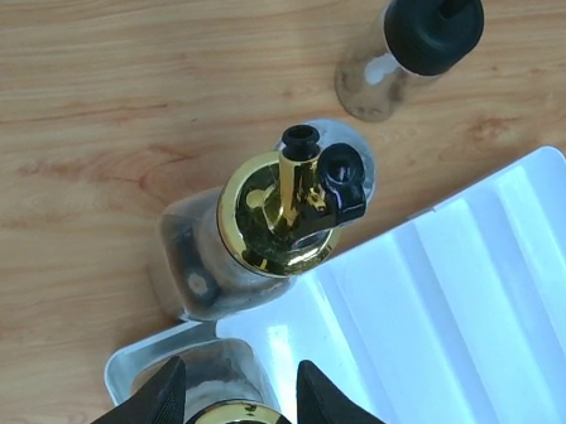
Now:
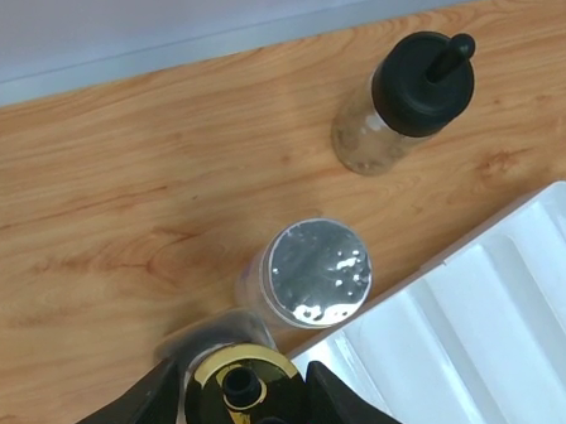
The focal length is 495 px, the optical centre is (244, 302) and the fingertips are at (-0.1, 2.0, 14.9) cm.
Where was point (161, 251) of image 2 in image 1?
[155, 169]
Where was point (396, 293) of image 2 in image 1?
[382, 234]
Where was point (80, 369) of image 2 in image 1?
[61, 278]
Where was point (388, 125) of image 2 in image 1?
[396, 60]
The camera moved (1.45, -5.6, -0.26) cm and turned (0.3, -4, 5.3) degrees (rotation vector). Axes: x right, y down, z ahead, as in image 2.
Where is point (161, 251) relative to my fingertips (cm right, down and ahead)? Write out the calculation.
Match in image 1: (155, 169)
Lens distortion: small
Without the rotation = (155, 169) rotated by (-0.3, 4, -5.3) degrees = (179, 180)
Disparity in y = 180 - 251 = -71 px
Pixels from centre = 180 - 302 = -122 px
Depth = (focal length · move down - pixels from centre · move ahead) / disparity = (495 · (-5.6) - (-122) · (-0.26)) / (-71) = (-2772 - 31.72) / (-71) = -2803.72 / (-71) = 39.5 cm
Right of the camera = (x - centre x) · depth / focal length = (161 - 244) · 39.5 / 495 = -6.6 cm
Down from the camera = (y - centre y) · depth / focal length = (251 - 302) · 39.5 / 495 = -4.1 cm
Offset = (right, down, depth) - fingertips = (-6.6, -4.1, 39.5) - (-0.1, 2.0, 14.9) = (-6.5, -6.1, 24.6) cm
If I closed now, would that point be between the fingertips? no
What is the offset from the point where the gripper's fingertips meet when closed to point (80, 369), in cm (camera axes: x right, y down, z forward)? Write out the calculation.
Match in image 1: (61, 278)
Lens distortion: small
Without the rotation = (61, 278) rotated by (-0.3, 4, -5.3) degrees = (98, 296)
Disparity in y = 296 - 369 = -73 px
Pixels from centre = 296 - 302 = -6 px
Depth = (focal length · move down - pixels from centre · move ahead) / disparity = (495 · (-5.6) - (-6) · (-0.26)) / (-73) = (-2772 - 1.56) / (-73) = -2773.56 / (-73) = 38.0 cm
Right of the camera = (x - centre x) · depth / focal length = (80 - 244) · 38.0 / 495 = -12.6 cm
Down from the camera = (y - centre y) · depth / focal length = (369 - 302) · 38.0 / 495 = 5.1 cm
Offset = (right, down, depth) - fingertips = (-12.6, 5.1, 38.0) - (-0.1, 2.0, 14.9) = (-12.5, 3.1, 23.1) cm
If I closed now, would that point be between the fingertips? no
